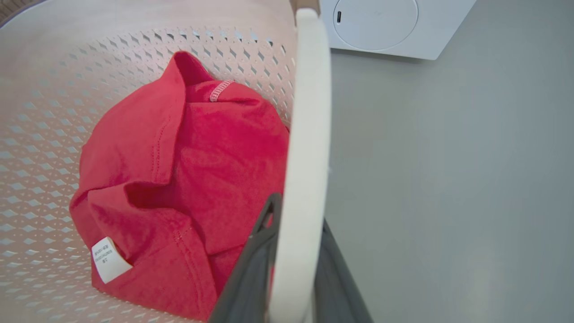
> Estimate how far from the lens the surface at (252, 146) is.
about 17.9 centimetres
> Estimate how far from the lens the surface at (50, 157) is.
about 20.3 centimetres
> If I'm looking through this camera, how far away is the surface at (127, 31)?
about 18.1 centimetres
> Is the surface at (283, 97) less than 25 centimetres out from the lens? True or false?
true
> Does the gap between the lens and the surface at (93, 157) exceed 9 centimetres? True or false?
true
